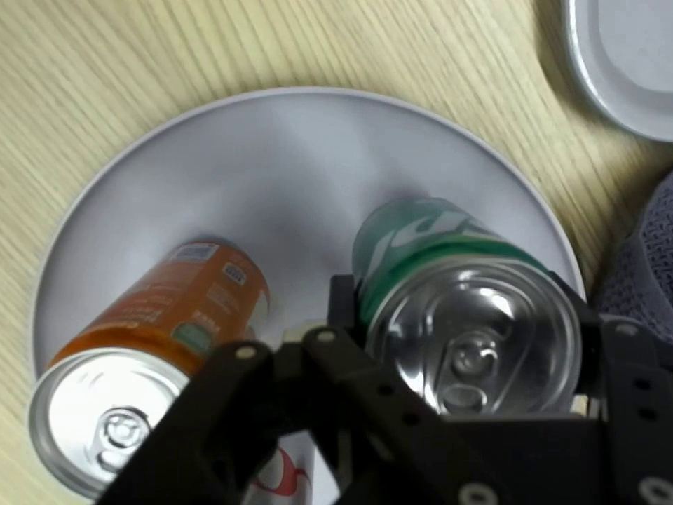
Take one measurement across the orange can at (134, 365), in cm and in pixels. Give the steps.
Actual span: about 10.9 cm
Edge pixels: (41, 460), (245, 254)
Span in the image = sqrt((245 - 41)^2 + (460 - 254)^2) = 290 px
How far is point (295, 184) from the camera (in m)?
0.232
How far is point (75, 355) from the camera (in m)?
0.141
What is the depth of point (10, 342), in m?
0.251
